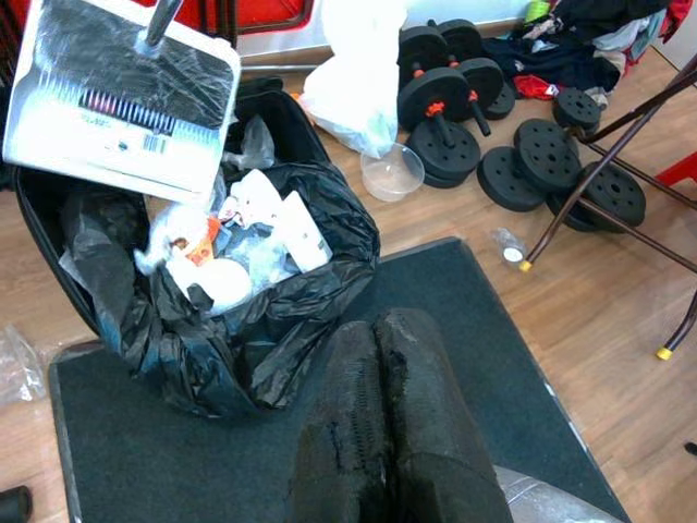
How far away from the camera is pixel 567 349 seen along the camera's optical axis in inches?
42.41

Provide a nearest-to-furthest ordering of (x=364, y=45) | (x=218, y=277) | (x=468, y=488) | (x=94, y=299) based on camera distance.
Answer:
(x=468, y=488)
(x=94, y=299)
(x=218, y=277)
(x=364, y=45)

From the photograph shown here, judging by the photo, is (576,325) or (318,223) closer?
(318,223)

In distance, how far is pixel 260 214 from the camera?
794 mm

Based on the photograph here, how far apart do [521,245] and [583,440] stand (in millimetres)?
486

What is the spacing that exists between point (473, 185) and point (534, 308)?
380mm

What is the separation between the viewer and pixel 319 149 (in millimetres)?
827

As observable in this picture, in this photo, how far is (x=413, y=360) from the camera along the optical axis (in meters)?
0.073

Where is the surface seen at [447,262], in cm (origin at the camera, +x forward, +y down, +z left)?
(109.0, 0.4, -22.1)

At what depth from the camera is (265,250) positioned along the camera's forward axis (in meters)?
0.797

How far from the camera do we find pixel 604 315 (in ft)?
3.787

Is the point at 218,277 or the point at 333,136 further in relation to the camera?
the point at 333,136

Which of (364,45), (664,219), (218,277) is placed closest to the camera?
(218,277)

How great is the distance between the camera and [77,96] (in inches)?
20.58

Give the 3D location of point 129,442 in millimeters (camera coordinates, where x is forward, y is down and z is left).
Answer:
(738, 308, 387)

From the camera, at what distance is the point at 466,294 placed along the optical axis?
1.061 meters

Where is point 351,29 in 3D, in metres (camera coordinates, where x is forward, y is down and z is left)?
(1.039, -0.545, 0.016)

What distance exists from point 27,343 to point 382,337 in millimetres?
904

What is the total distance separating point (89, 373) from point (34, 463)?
0.151 metres

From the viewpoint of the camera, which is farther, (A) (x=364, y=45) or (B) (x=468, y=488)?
(A) (x=364, y=45)

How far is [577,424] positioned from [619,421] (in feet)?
0.377

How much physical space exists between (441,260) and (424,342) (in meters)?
1.028

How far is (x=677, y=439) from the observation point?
1.032m
